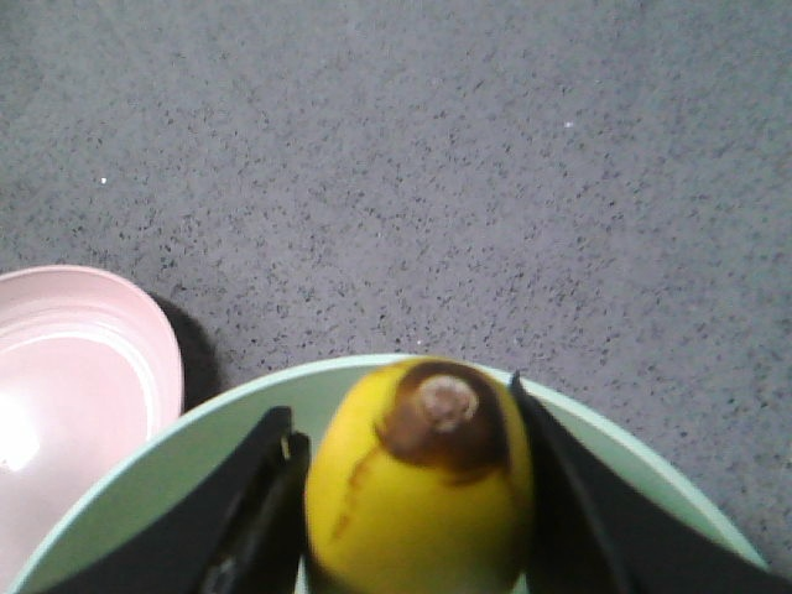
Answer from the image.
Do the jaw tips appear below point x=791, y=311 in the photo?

Yes.

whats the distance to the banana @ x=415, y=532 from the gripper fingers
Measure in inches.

Close to 1.5 in.

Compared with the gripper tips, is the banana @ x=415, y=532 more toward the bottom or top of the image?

The banana @ x=415, y=532 is nearer the bottom of the image than the gripper tips.

